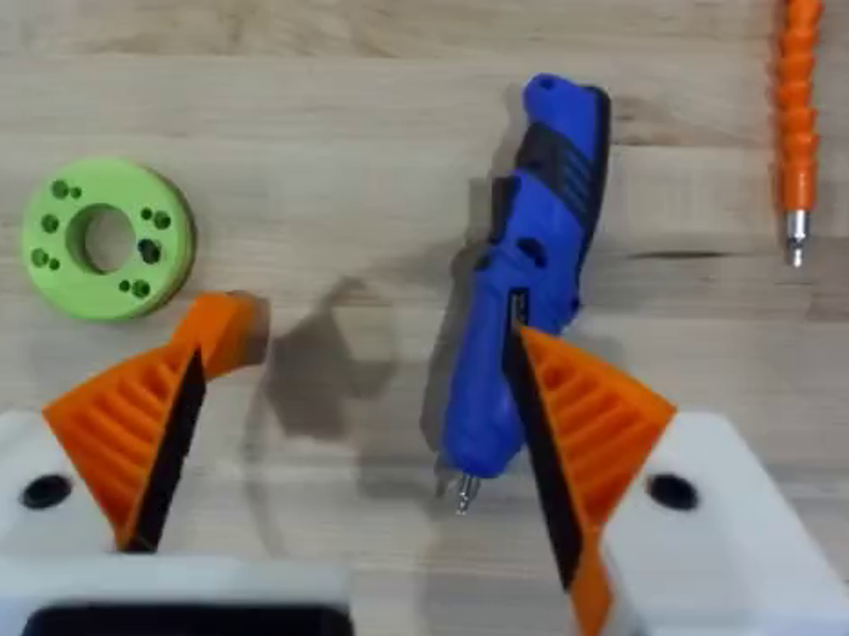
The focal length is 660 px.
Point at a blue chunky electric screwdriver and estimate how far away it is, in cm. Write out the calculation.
Pixel: (546, 198)
Opposite edges: (475, 286), (577, 309)
Size in the image = sqrt((577 - 475)^2 + (309 - 286)^2) = 105 px
Real size ≈ 5.3 cm
Distance from the camera = focal length * real size / size in the image = 660 * 5.3 / 105 = 33.3 cm
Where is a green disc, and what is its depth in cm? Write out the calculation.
Pixel: (97, 183)
Opposite edges: (22, 239), (193, 239)
Size in the image = 193 - 22 = 171 px
Real size ≈ 9.1 cm
Distance from the camera = focal length * real size / size in the image = 660 * 9.1 / 171 = 35.1 cm
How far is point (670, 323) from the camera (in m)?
0.360
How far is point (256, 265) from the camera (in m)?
0.370
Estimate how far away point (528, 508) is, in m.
0.365
